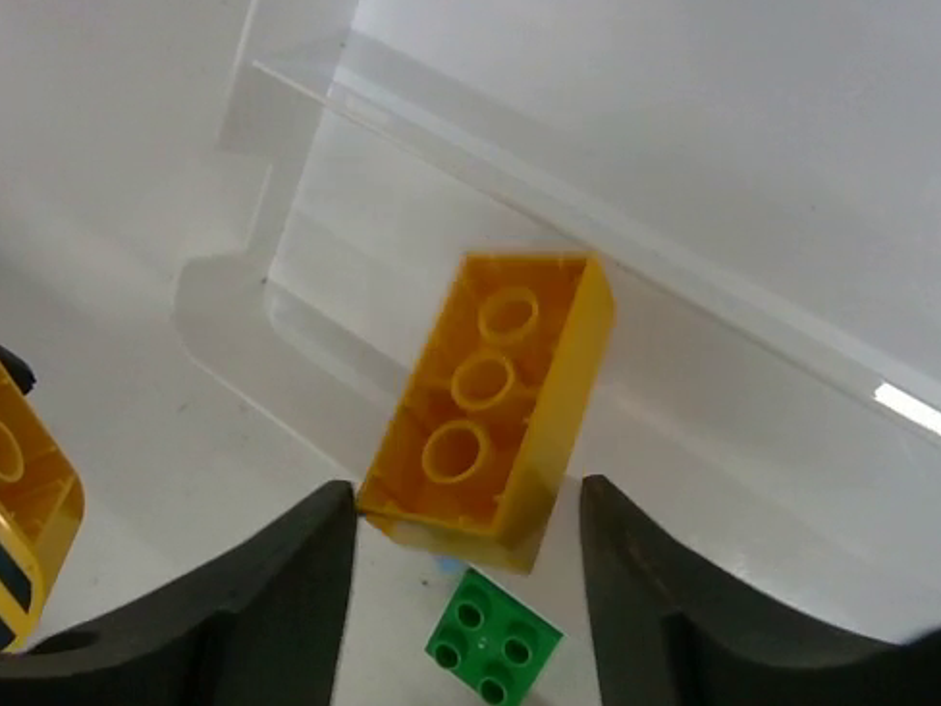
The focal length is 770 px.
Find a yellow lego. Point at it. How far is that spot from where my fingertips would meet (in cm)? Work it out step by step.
Where the fingertips would meet: at (466, 493), depth ≈ 14.9 cm
Yellow lego: at (471, 461), depth ≈ 14.8 cm
Forward = object depth − fingertip depth = 14.8 − 14.9 = -0.1 cm
Right of the fingertips ≈ 0.1 cm
Down from the fingertips ≈ -0.6 cm
Distance = √(forward² + right² + down²) = √((-0.1)² + 0.1² + (-0.6)²) = 0.6 cm
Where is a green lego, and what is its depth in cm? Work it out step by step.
Position in the image: (492, 641)
Edges: (446, 610), (536, 676)
Apparent size = √((536 − 446)² + (676 − 610)²) = 112 px
Physical size ≈ 3.0 cm
Depth = focal length × physical size / apparent size = 770 × 3.0 / 112 = 20.6 cm
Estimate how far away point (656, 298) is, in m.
0.186
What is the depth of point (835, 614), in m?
0.182
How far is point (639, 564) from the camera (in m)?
0.098
